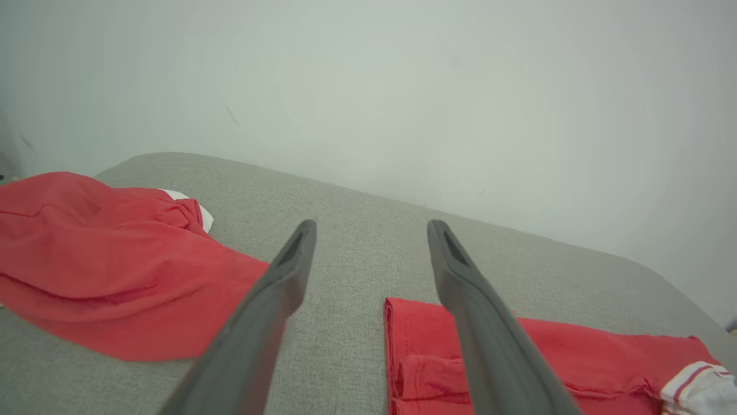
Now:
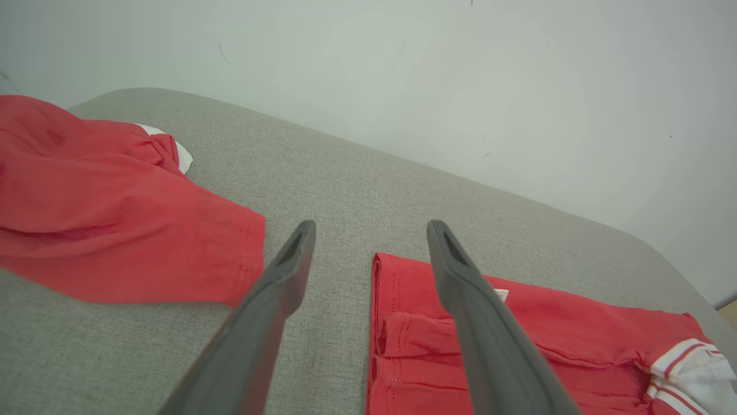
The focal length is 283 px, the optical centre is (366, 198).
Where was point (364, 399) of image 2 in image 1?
out of view
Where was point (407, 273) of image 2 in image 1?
[417, 316]
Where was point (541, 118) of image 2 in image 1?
[529, 156]
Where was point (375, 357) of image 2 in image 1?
[394, 400]
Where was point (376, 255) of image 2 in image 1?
[387, 299]
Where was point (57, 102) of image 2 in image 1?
[75, 166]
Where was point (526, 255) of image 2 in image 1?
[529, 290]
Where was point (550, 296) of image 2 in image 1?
[555, 329]
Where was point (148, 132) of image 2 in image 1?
[173, 197]
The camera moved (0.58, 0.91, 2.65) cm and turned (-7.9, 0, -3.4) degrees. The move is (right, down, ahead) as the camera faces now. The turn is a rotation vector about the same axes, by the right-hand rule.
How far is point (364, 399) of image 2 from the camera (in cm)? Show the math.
Same point in image 1: out of view, so can't triangulate
Depth ≈ 17.3 cm
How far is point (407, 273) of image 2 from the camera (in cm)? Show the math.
Same point in image 1: (417, 316)
Lens distortion: small
With the camera's turn undone = (417, 316) rotated by (7.9, 0, 3.4) degrees = (409, 275)
Shift in x = 409 − 407 = 2 px, too small to triangulate
Depth ≈ 23.2 cm
